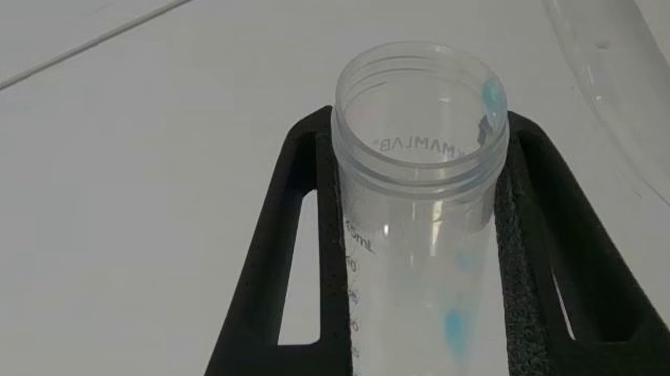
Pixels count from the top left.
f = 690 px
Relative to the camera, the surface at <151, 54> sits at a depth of 43.3 cm.
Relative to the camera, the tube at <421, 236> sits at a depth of 12.1 cm.
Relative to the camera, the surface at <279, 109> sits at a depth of 41.6 cm.
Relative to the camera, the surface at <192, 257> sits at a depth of 41.7 cm.
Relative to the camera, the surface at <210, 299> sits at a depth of 41.2 cm.
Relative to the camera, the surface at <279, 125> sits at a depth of 41.5 cm.
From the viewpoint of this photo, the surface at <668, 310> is 37.2 cm away.
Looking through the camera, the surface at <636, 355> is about 7.5 cm away.
